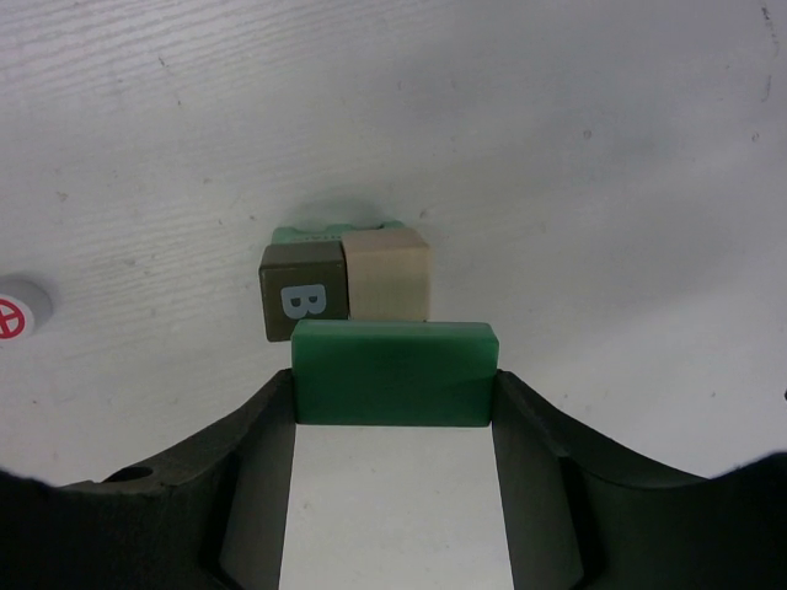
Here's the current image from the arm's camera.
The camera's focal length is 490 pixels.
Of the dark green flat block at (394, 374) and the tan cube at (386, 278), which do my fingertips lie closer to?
the dark green flat block
